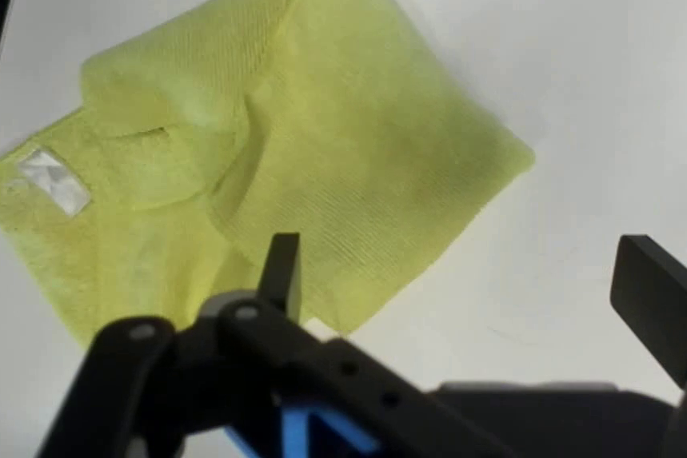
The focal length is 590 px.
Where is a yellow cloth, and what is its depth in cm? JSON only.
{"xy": [277, 117], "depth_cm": 24.6}
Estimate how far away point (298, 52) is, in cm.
23.7
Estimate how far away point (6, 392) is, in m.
0.333
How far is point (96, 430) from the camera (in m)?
0.084
